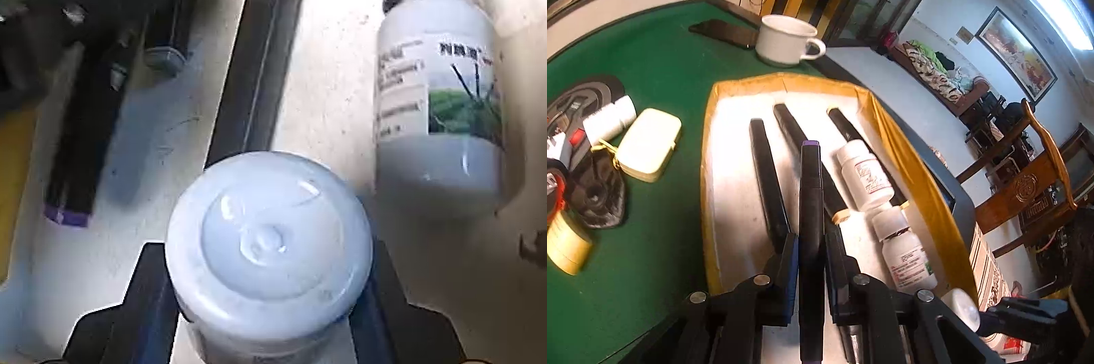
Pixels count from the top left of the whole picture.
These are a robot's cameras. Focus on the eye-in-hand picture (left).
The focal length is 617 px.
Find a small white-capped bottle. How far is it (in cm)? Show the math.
Position in the image: (271, 246)
Edges: (179, 198), (340, 323)
Span in pixels = sqrt((340 - 179)^2 + (323 - 198)^2) = 204 px
Actual span: about 3.5 cm
Depth = focal length * actual span / span in pixels = 617 * 3.5 / 204 = 10.6 cm
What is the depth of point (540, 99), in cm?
15.8
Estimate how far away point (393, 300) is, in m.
0.097
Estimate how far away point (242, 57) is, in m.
0.190
